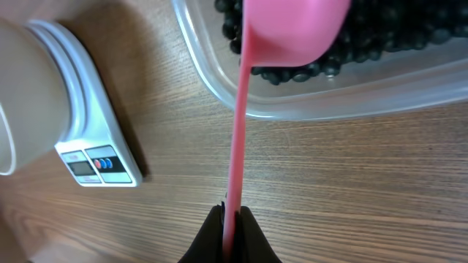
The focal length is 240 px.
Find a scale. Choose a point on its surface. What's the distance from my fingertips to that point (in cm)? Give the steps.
Where the fingertips would meet: at (231, 218), depth ≈ 9.5 cm
Scale: at (93, 150), depth ≈ 30.3 cm
Forward = object depth − fingertip depth = 30.3 − 9.5 = 20.8 cm
Right of the fingertips ≈ -17.8 cm
Down from the fingertips ≈ -0.9 cm
Total distance = √(forward² + right² + down²) = √(20.8² + (-17.8)² + (-0.9)²) = 27.4 cm
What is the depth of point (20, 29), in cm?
22.6
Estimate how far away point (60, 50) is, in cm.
24.3
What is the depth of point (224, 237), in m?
0.07
